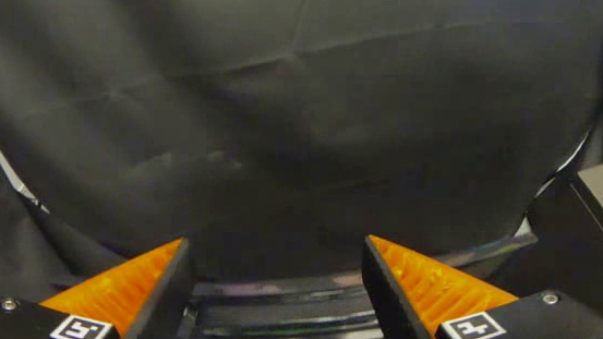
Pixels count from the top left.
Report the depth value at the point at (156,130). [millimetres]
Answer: 595 millimetres
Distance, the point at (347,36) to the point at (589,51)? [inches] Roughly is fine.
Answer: 29 inches
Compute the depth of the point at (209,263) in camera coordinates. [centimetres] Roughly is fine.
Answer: 85 centimetres
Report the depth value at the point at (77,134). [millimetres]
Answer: 536 millimetres
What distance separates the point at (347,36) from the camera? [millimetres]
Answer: 594 millimetres
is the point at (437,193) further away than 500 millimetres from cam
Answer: yes
